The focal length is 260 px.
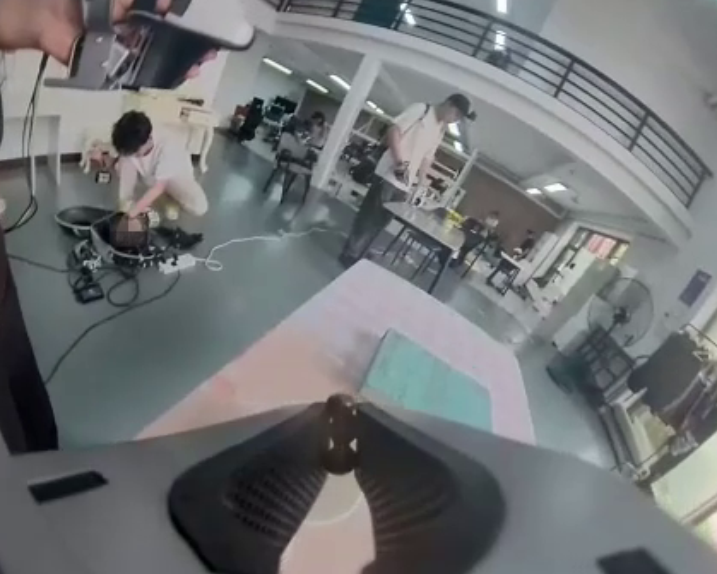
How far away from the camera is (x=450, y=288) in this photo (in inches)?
142.32

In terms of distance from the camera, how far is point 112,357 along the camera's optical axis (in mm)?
800

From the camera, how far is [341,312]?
547 millimetres

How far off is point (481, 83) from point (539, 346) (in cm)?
386.0

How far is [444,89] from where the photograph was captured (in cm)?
342.2

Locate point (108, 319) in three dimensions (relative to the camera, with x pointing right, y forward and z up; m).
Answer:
(-1.165, 0.899, -0.162)

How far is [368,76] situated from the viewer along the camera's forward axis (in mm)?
3330

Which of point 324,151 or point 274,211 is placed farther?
point 324,151

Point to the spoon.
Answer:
[337, 441]

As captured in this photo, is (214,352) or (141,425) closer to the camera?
(141,425)

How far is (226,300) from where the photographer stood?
141.9cm

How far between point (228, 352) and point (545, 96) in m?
4.363

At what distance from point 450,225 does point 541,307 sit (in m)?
4.561

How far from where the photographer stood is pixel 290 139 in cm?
286.1

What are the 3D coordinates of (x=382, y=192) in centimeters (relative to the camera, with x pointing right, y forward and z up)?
(21.8, 219.1, 83.2)

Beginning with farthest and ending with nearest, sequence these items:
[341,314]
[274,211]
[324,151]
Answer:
[324,151], [274,211], [341,314]

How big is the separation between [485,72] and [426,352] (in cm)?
403.9

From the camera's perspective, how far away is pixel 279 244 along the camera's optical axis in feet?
7.381
